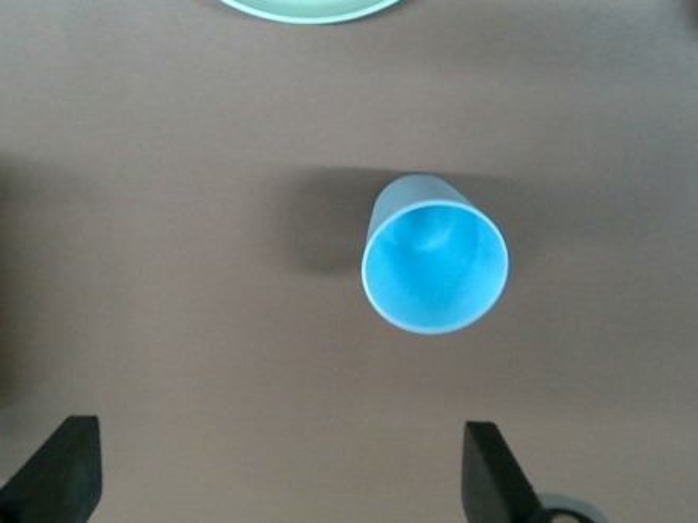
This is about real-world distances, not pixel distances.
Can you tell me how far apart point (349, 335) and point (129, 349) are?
0.524ft

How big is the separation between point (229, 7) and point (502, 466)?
0.995ft

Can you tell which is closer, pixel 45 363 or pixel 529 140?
pixel 529 140

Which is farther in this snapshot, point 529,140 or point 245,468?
point 245,468

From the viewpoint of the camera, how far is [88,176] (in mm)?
386

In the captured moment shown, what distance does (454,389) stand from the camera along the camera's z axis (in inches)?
18.24

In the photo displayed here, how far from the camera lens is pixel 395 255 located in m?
0.404

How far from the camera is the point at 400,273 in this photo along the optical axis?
1.278 ft

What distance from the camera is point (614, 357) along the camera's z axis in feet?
1.491

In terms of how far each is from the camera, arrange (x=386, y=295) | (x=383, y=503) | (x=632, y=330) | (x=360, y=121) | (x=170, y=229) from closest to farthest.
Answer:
1. (x=386, y=295)
2. (x=360, y=121)
3. (x=170, y=229)
4. (x=632, y=330)
5. (x=383, y=503)

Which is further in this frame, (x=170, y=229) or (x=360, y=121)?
(x=170, y=229)

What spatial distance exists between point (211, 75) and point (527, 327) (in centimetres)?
27.4

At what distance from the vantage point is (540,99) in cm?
37.3

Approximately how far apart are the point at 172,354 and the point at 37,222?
131 millimetres

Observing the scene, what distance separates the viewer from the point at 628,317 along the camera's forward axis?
1.446 feet

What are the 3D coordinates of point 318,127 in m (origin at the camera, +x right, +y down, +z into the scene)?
(-0.019, -0.083, 0.377)

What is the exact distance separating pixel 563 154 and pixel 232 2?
0.221 meters

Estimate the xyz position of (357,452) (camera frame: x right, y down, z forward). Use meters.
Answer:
(0.006, 0.147, 0.487)

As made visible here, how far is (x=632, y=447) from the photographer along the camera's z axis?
490 millimetres

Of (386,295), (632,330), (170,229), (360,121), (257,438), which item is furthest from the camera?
(257,438)

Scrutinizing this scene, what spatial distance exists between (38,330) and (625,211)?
0.412 m

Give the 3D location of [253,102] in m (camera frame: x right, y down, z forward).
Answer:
(-0.059, -0.098, 0.369)

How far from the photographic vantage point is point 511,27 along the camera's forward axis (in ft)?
1.163
